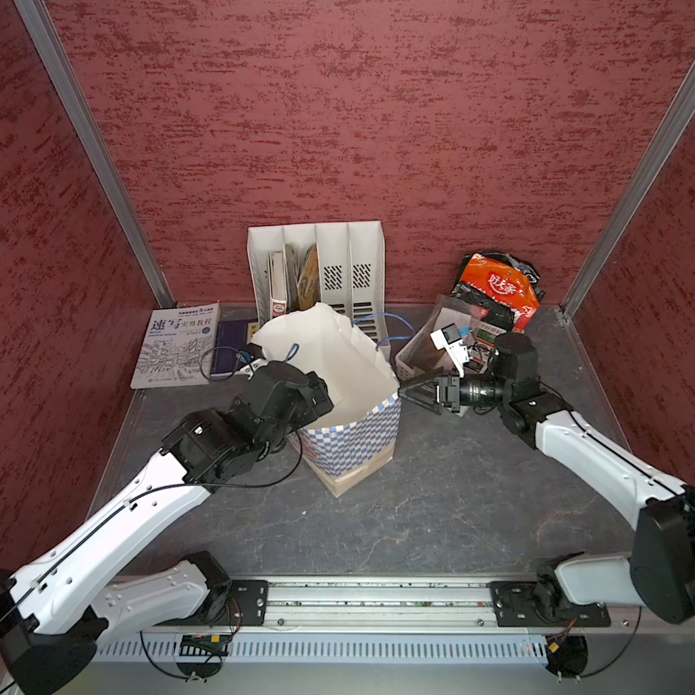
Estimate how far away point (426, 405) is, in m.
0.685
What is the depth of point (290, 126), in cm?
87.0
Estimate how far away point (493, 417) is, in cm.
100.3
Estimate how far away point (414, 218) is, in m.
1.046
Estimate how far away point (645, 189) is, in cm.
95.5
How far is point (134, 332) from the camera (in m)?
1.095
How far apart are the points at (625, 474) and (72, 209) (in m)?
1.042
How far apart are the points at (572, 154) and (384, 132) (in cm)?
41.8
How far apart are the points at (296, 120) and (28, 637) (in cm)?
88.4
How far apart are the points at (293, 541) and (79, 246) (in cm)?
74.3
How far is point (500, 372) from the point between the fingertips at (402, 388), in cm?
17.2
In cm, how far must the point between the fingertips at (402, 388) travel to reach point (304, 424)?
21.0
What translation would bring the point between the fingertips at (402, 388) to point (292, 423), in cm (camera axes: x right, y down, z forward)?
-17.5, 3.5, -15.3
